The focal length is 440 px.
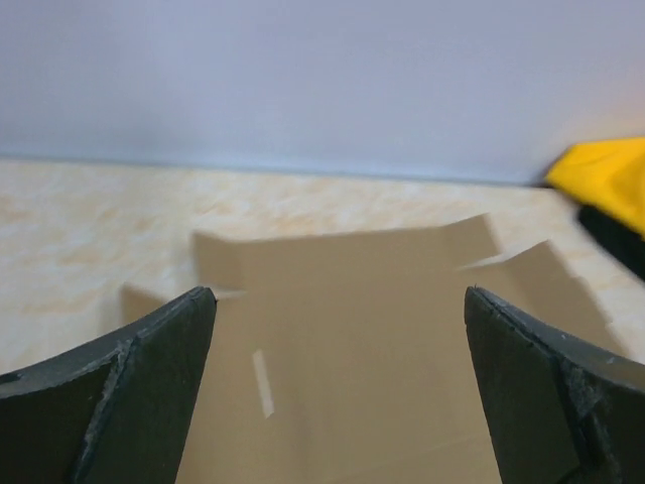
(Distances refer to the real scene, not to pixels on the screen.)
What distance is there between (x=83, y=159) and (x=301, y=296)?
30.2 cm

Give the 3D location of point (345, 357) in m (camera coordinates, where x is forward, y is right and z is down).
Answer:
(0.412, 0.022, 0.109)

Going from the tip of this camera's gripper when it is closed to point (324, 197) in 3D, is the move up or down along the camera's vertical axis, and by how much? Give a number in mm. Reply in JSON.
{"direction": "up", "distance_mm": 75}

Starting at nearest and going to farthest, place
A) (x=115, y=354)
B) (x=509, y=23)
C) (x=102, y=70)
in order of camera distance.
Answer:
(x=115, y=354) < (x=102, y=70) < (x=509, y=23)

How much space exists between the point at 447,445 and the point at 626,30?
1.749 feet

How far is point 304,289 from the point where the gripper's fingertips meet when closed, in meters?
0.304

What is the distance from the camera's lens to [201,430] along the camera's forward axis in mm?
344

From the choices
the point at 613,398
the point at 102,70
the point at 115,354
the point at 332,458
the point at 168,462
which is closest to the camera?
the point at 613,398

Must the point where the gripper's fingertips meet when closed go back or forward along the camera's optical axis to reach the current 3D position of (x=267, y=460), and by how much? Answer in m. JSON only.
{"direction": "forward", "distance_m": 0.192}

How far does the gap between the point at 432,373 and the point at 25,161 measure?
18.86 inches

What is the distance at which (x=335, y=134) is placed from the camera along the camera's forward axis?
56.5 centimetres

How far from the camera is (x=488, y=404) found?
0.124 meters

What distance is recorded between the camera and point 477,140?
62.2 centimetres

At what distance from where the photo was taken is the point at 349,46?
47.4cm

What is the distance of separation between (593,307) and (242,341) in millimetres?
396

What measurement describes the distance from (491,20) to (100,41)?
41.0cm

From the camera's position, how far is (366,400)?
390 millimetres

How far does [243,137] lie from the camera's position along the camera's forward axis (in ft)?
1.780

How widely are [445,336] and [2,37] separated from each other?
0.513 m

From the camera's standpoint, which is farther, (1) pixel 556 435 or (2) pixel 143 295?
(2) pixel 143 295

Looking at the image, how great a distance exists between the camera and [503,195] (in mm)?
643

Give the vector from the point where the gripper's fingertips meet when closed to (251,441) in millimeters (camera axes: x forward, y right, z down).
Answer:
(197, -61, 139)

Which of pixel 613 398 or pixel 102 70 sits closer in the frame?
pixel 613 398

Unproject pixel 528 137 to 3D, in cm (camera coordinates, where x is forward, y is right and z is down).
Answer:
(63.7, 30.8, -15.6)

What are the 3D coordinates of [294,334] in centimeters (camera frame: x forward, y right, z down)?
(41.6, -2.6, 8.8)

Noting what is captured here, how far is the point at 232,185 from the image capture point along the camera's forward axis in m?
0.522

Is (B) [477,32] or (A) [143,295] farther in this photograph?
(B) [477,32]
